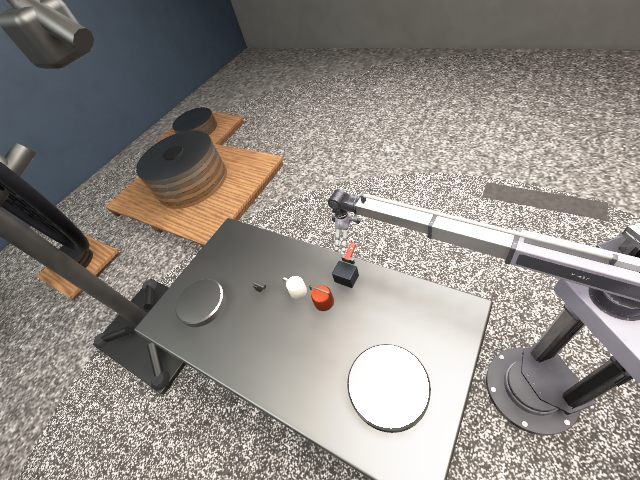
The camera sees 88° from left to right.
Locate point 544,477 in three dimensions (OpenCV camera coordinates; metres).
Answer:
(1.174, 1.242, 1.724)

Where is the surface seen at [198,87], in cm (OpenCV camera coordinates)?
(-210.2, -263.9, 570.4)

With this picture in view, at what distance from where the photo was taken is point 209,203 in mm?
3489

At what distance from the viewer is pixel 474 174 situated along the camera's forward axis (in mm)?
3135

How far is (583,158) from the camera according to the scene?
2.979 metres

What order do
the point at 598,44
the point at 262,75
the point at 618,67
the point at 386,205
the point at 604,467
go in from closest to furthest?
the point at 386,205 < the point at 604,467 < the point at 618,67 < the point at 598,44 < the point at 262,75

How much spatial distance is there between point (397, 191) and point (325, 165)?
0.914 meters

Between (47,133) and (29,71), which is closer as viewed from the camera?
(29,71)

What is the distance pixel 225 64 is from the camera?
6065 millimetres

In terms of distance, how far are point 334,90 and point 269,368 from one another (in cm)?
415.9

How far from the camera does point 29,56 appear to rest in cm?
103.1

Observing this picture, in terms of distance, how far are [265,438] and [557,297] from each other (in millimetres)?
2177

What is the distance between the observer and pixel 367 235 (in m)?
2.951

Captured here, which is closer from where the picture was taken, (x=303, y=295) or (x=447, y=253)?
(x=303, y=295)

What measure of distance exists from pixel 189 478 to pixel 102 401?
97.9cm

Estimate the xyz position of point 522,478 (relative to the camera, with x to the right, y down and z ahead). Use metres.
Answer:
(1.068, 1.258, 1.739)

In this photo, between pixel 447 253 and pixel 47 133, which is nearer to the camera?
pixel 447 253

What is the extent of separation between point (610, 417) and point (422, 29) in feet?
16.153

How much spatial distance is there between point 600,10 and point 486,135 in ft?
6.807

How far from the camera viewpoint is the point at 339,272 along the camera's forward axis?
1.708m

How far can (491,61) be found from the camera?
4.286 meters

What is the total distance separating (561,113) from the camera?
3.404 metres

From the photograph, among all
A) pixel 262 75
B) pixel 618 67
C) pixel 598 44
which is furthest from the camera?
pixel 262 75
